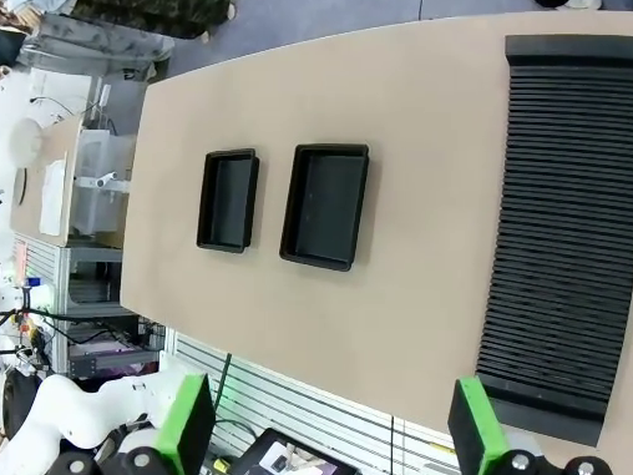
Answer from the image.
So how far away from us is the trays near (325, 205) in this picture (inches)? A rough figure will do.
28in.
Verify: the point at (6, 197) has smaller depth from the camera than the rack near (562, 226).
No.
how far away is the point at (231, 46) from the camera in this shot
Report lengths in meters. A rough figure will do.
2.27m.
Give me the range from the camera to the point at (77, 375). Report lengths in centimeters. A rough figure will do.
188cm.
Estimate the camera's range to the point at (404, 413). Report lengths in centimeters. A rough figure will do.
60cm.
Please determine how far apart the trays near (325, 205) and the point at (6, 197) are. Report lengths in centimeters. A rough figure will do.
314cm.
